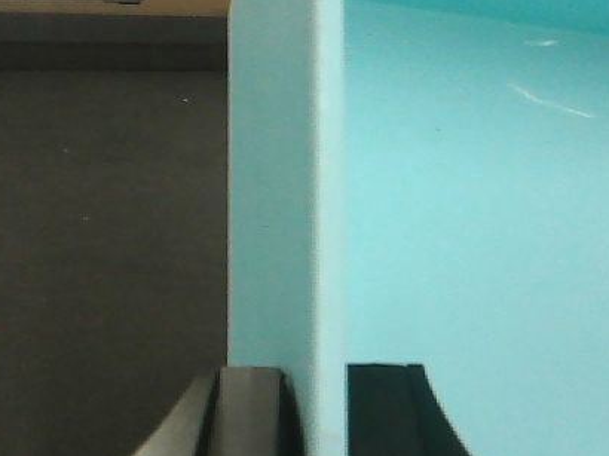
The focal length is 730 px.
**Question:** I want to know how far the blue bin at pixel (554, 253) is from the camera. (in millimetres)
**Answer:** The blue bin at pixel (554, 253) is at a depth of 227mm.

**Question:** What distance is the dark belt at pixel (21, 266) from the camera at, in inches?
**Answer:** In camera coordinates, the dark belt at pixel (21, 266) has a depth of 25.2in.

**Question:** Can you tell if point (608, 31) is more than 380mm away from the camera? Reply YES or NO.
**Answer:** NO.

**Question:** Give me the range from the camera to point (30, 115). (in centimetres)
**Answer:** Point (30, 115) appears at a camera distance of 83.0cm.

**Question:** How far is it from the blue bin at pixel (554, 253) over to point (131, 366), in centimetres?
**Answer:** The blue bin at pixel (554, 253) and point (131, 366) sit about 42.9cm from each other.

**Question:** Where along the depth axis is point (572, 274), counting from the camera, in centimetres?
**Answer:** Relative to the camera, point (572, 274) sits at a depth of 22.7cm.

